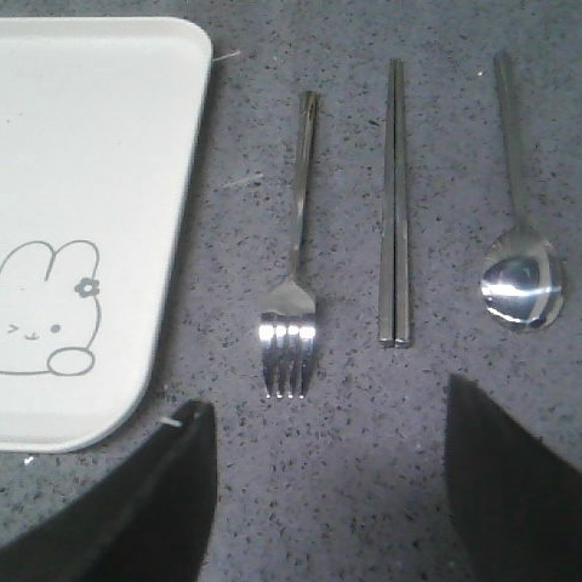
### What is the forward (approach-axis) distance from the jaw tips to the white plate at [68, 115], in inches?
about 10.0in

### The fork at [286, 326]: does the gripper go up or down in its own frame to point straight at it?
down

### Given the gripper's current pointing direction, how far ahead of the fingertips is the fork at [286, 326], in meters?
about 0.145m

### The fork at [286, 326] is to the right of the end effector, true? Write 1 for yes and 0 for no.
0

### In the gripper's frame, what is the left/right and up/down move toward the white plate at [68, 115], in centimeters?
left 15.0cm, then up 3.7cm

